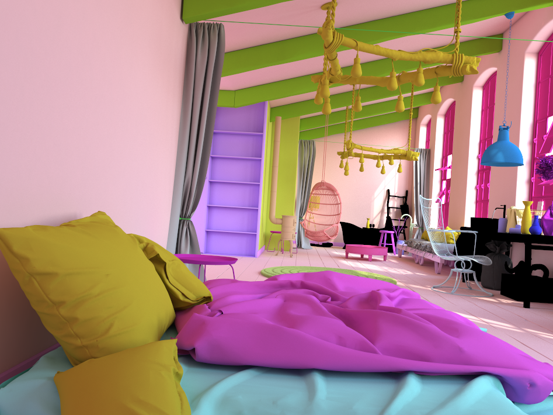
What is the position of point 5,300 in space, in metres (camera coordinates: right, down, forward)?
(-1.17, 0.40, 2.22)

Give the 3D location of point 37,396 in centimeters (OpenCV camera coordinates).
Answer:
(-87, 69, 186)

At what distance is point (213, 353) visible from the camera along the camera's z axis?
2.09 m

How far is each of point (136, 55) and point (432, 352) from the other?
9.29 ft

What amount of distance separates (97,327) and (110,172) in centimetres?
159

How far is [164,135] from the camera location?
15.2 feet

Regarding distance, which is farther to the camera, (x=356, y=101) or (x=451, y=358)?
(x=356, y=101)

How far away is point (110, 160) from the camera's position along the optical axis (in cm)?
335

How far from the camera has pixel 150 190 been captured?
14.1ft

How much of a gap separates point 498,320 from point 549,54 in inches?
180

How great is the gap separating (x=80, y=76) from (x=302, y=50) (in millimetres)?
4524

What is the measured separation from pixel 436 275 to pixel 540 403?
634 cm

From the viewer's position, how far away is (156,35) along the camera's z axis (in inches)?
165

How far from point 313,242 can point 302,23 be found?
30.5ft

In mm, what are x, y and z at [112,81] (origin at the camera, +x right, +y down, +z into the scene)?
(-1048, -804, 3292)

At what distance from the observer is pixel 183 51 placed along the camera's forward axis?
514 cm

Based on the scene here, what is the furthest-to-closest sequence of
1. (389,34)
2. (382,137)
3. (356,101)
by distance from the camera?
1. (382,137)
2. (389,34)
3. (356,101)

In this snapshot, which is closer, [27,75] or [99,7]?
[27,75]

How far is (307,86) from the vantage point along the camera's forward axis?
29.3 ft

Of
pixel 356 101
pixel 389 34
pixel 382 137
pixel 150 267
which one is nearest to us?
pixel 150 267

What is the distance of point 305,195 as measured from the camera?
43.3 feet

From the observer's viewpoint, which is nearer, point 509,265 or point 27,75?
point 27,75

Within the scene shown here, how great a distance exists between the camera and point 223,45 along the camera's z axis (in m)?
5.24
